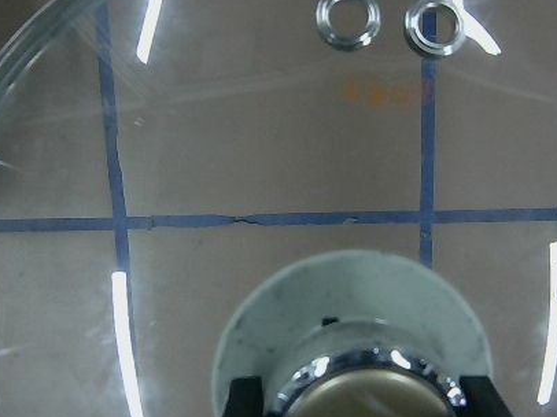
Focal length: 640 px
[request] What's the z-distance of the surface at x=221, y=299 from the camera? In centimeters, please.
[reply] 50.1 centimeters.
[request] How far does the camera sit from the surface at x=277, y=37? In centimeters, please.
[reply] 44.6 centimeters.
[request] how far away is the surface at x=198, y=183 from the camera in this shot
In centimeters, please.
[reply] 48.6 centimeters.
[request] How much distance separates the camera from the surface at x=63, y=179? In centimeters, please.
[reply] 47.6 centimeters.
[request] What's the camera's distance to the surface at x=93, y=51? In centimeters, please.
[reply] 44.2 centimeters.
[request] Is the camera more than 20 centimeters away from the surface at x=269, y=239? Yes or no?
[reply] Yes.
